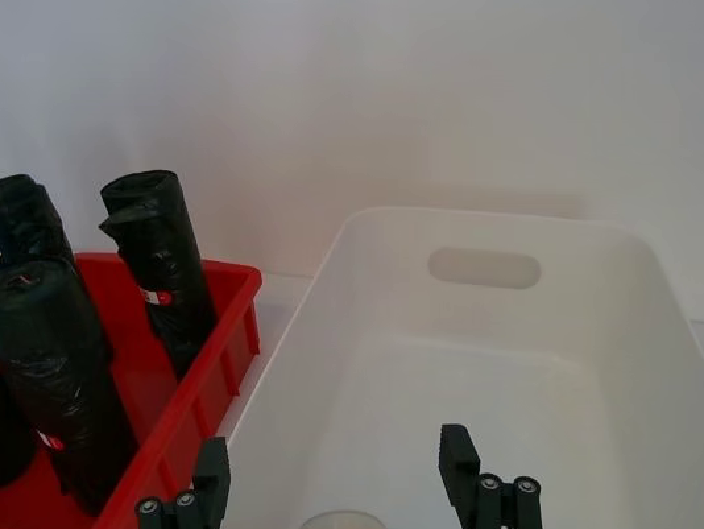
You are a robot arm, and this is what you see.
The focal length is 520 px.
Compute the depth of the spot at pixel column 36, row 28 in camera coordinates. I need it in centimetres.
43.1

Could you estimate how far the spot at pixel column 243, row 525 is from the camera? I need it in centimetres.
20.6

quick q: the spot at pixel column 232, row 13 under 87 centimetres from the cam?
yes

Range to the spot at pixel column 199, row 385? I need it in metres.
0.300

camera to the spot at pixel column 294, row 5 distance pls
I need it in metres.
0.378

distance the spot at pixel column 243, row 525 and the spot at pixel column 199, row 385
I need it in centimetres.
11.1

